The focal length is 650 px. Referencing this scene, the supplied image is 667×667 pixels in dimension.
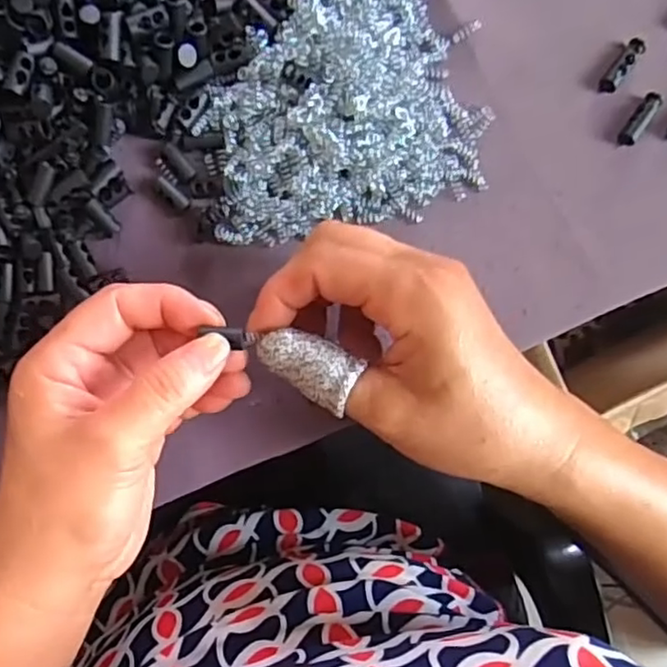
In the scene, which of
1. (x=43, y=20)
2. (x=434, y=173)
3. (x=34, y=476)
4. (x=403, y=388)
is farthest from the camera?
(x=434, y=173)

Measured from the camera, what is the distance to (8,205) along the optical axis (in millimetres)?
294

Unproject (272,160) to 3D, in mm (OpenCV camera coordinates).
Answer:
(-29, -77, 313)

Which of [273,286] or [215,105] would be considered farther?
[215,105]

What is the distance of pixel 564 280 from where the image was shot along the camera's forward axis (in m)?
0.343

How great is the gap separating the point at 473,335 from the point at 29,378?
164mm

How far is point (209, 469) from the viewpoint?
1.042 feet

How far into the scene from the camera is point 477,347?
0.240 m

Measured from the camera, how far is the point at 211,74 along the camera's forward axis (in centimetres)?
31.2

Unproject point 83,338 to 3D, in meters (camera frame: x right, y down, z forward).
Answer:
(-0.096, 0.002, 0.242)

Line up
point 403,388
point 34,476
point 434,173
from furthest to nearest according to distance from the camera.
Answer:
point 434,173
point 403,388
point 34,476

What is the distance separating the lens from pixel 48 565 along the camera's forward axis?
210 millimetres

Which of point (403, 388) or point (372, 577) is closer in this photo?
point (403, 388)

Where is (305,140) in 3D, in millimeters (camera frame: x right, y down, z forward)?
(-14, -85, 312)

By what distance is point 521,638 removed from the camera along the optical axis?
24.4 cm

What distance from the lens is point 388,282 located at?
237 millimetres

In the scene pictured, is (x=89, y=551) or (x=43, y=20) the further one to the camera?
(x=43, y=20)

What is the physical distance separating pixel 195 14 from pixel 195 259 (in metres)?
0.106

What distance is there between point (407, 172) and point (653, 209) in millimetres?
131

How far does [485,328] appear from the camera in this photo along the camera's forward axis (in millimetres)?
246

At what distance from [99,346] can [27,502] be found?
65mm

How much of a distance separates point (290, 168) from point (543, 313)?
14.5 centimetres

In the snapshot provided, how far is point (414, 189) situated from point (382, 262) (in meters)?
0.099
